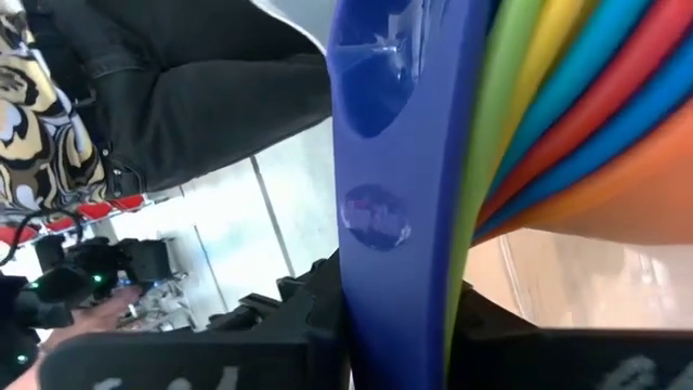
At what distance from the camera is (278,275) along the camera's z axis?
2278mm

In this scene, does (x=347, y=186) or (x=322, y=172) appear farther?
(x=322, y=172)

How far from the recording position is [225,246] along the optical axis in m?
2.801

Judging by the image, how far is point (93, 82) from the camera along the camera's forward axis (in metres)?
0.532

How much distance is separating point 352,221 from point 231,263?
2958 mm

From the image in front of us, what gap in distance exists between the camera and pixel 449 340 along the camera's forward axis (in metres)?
0.063

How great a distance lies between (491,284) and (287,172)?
5.740 feet

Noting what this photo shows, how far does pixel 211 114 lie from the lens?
2.085 feet

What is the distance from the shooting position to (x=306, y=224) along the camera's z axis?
6.153 feet

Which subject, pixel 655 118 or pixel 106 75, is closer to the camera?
pixel 655 118

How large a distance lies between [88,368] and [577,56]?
78mm

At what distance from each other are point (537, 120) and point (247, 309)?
0.364 metres

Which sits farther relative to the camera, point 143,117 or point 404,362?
point 143,117

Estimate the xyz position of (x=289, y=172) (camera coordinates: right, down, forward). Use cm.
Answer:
(-28.4, -13.1, 184.7)

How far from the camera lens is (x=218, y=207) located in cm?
268.5

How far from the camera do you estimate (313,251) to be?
6.289 feet

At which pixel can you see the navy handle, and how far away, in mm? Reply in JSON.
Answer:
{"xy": [391, 185], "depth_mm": 61}

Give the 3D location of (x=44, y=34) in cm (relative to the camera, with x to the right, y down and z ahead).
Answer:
(-41.7, -22.9, 48.8)
